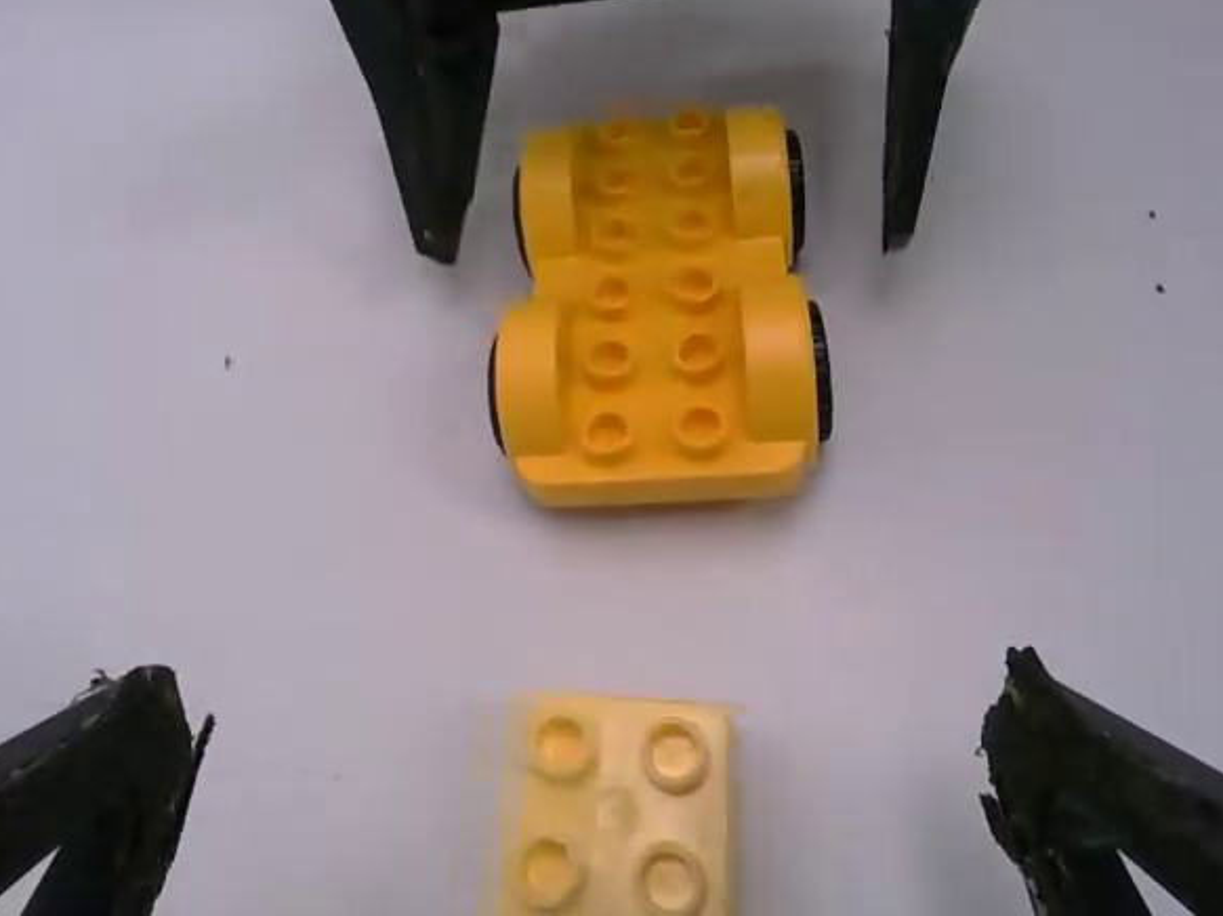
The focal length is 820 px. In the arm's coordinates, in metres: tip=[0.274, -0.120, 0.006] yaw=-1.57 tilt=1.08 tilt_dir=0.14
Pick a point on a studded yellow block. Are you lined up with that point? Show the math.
Studded yellow block: pixel (618, 784)
Where the gripper would land if lowered straight down: (630, 764)
Error right in the image ≈ -0.002 m
Error up in the image ≈ -0.003 m
Image right, in the arm's axes = (cos(yaw), sin(yaw)) = (cos(-1.57), sin(-1.57)) = (0.001, -1.000)
Image up, in the arm's axes = (-sin(yaw), cos(yaw)) = (1.000, 0.001)
Move = error right × image right + error up × image up = -0.002 × (0.001, -1.000) + (-0.003) × (1.000, 0.001) = (-0.003, 0.002) m
New position = tip + move = (0.274, -0.120) + (-0.003, 0.002) = (0.271, -0.118) m
Distance to move = √((-0.003)² + 0.002²) = 0.004 m
Lined up (within 0.02 m)? 0.004 < 0.02, so yes
